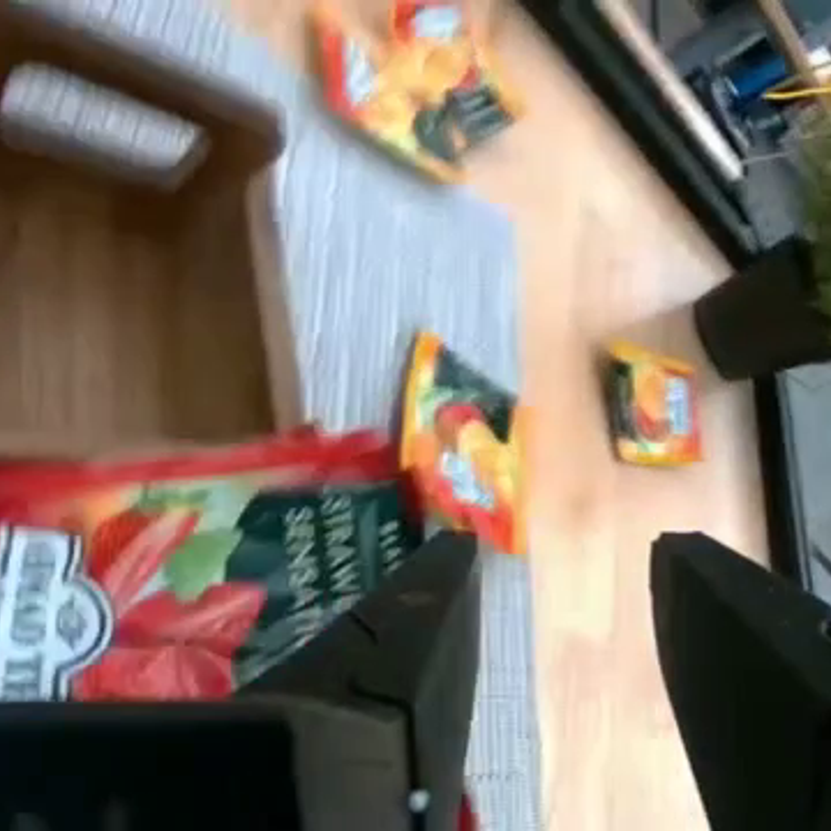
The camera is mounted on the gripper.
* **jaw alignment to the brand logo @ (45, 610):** 78 mm to the left; 10 mm down.
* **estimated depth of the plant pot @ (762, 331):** 470 mm.
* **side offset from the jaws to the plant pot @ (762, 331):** 155 mm to the right.
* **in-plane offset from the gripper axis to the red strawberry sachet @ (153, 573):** 65 mm to the left; 9 mm down.
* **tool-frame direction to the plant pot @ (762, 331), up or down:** Down.
